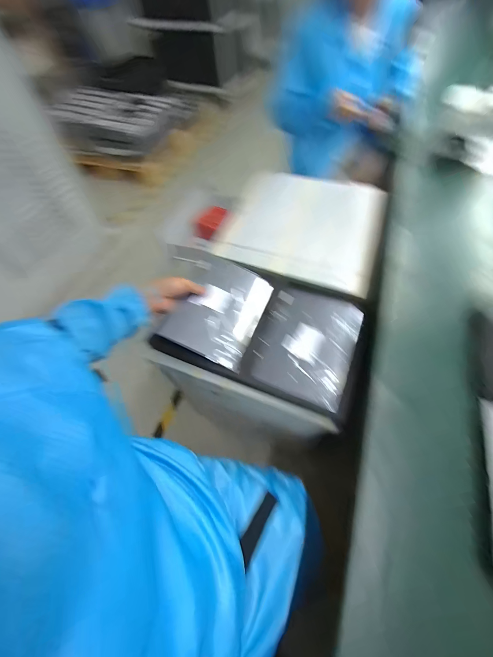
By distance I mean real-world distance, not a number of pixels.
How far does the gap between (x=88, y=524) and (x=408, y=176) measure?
0.979 m

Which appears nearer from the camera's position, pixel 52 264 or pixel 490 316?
pixel 490 316

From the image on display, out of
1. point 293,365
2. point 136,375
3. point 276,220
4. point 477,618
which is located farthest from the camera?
point 136,375

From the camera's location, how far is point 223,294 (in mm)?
589

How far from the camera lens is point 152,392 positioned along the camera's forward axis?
44.01 inches

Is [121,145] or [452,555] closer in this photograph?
[452,555]

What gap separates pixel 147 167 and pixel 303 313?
1848mm

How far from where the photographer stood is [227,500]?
1.433 feet

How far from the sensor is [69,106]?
5.144ft

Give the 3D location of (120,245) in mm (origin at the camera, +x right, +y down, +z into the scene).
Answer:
(-742, -488, 1529)

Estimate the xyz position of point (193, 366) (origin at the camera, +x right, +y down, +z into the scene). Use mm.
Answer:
(-115, 83, 564)

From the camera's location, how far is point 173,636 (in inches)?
9.76

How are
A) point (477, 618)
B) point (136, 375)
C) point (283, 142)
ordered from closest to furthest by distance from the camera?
point (477, 618)
point (136, 375)
point (283, 142)

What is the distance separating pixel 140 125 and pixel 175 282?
1.747m

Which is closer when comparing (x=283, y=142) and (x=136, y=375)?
(x=136, y=375)

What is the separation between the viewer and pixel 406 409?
1.318 ft

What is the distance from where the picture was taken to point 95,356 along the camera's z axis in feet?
1.492

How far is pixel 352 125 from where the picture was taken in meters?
0.893

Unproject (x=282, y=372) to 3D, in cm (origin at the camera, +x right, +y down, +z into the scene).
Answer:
(7.2, 8.8, 51.6)

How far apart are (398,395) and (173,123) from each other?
2252mm

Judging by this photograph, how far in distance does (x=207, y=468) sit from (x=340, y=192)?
0.944 meters

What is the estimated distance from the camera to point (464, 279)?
1.574ft

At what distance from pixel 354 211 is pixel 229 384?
776 millimetres
